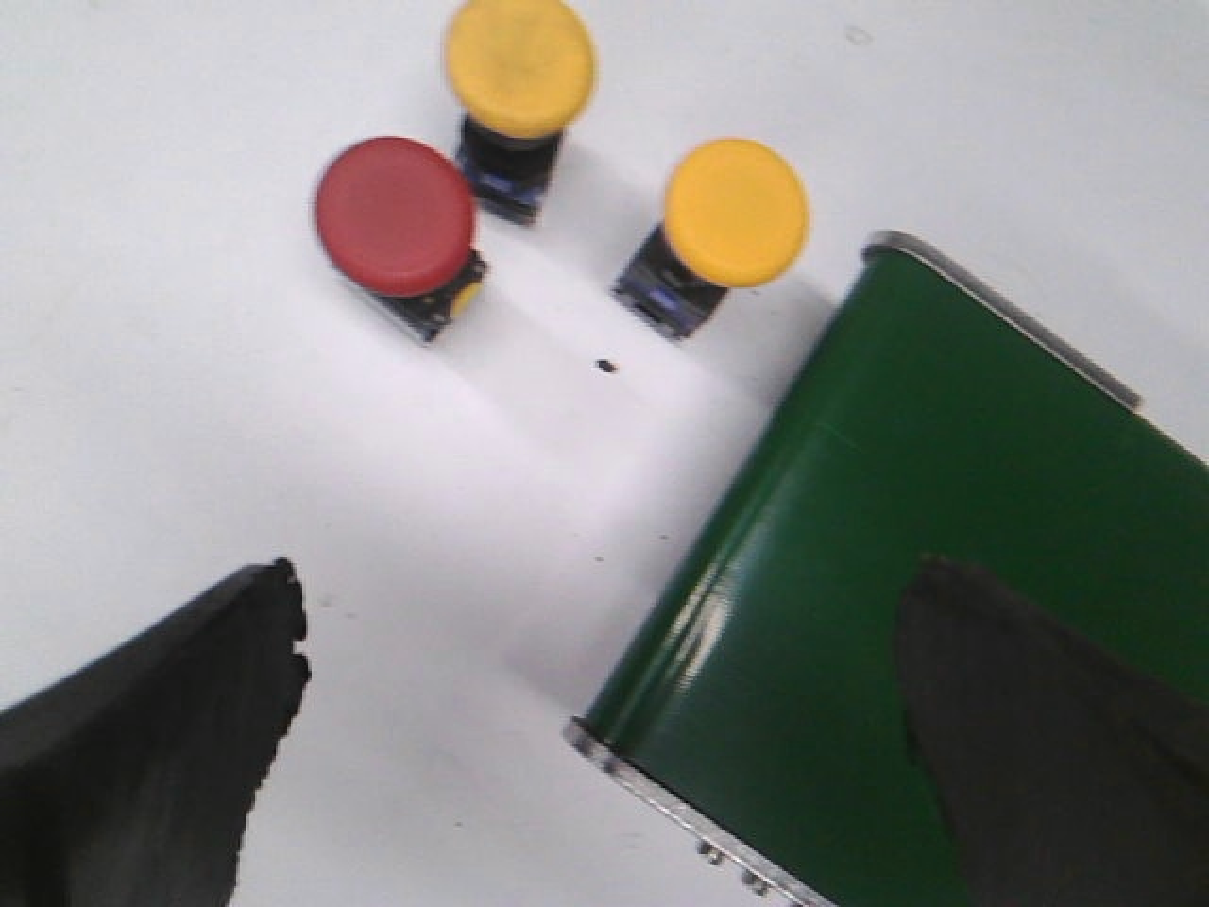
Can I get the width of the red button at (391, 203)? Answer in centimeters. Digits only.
3.7
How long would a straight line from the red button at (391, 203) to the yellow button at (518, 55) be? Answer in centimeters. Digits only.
4.9
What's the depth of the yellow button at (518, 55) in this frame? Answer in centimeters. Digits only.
23.1
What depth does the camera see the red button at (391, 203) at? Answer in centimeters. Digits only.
22.2
